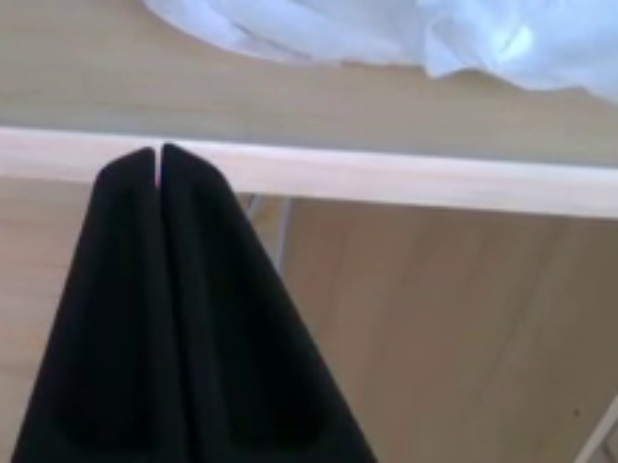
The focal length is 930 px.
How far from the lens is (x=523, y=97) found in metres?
0.33

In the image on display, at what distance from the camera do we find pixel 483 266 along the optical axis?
0.52 metres

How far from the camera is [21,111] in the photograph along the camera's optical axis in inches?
10.54

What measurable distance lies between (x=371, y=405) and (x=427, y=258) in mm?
124

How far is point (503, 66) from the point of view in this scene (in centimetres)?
27.2

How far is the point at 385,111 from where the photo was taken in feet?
1.01

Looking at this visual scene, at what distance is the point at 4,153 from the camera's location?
0.852 ft

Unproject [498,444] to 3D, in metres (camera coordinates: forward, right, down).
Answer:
(0.494, 0.090, 0.106)

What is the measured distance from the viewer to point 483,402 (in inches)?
20.20

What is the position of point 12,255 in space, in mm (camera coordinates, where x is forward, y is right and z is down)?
(872, -290, 25)

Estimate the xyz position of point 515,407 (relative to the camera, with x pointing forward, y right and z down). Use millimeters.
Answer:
(482, 95, 85)

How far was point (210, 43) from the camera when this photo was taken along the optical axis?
321 mm

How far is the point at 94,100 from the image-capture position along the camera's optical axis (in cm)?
28.1

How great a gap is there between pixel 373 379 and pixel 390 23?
1.338 ft

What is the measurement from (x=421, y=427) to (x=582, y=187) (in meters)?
0.31

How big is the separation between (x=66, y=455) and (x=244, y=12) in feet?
0.86
